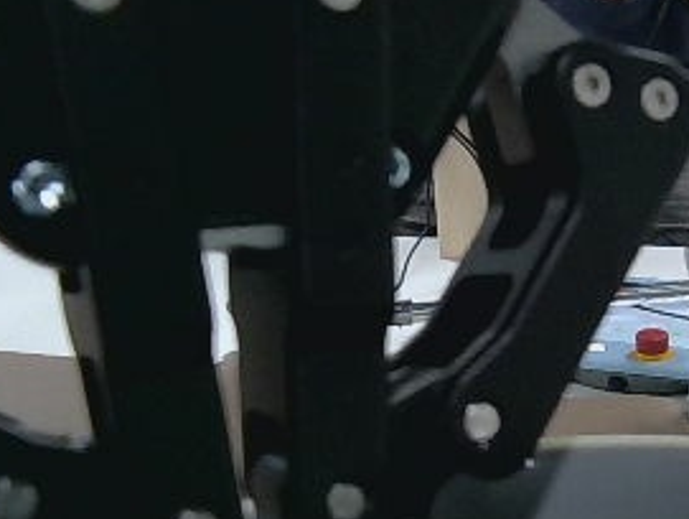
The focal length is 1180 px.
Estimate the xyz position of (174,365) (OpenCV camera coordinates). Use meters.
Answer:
(-0.020, 0.013, 0.144)

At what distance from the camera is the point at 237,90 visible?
0.141 metres

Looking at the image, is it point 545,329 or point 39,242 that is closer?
point 39,242

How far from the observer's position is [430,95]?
15.2 centimetres

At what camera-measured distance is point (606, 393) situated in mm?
982

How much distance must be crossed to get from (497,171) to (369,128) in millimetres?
41

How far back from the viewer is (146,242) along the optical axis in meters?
0.140

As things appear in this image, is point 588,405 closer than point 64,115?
No

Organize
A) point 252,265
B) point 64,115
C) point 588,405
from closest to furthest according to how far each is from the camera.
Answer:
1. point 64,115
2. point 252,265
3. point 588,405

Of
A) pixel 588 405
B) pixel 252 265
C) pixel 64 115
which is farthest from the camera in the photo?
pixel 588 405

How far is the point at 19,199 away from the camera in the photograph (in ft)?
0.448

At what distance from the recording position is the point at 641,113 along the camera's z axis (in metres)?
0.168

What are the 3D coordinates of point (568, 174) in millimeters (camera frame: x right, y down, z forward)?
(32, -12, 166)

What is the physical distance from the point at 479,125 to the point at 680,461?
6.2 centimetres

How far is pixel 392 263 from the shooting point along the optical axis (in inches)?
5.91

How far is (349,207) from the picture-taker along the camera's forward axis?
0.145 metres

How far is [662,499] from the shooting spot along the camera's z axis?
0.184 metres

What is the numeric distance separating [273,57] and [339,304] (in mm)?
31

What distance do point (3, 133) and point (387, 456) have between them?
6.2 cm

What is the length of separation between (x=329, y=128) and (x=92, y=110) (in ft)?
0.088

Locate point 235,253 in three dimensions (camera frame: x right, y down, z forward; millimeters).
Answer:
(-15, -1, 165)

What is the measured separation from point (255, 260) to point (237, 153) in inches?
0.96

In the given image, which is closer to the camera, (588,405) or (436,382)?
(436,382)
